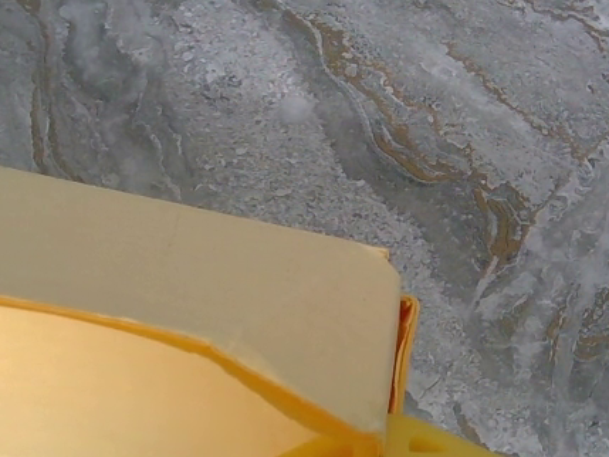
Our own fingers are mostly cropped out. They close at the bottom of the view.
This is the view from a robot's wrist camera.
how do i move the hand so it points straight at the yellow-orange thin-card paper box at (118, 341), left/right and up/down -> 3.8 cm left and 2.4 cm up should do it.
How far from the camera would you say the yellow-orange thin-card paper box is? -> Depth: 8.1 cm.
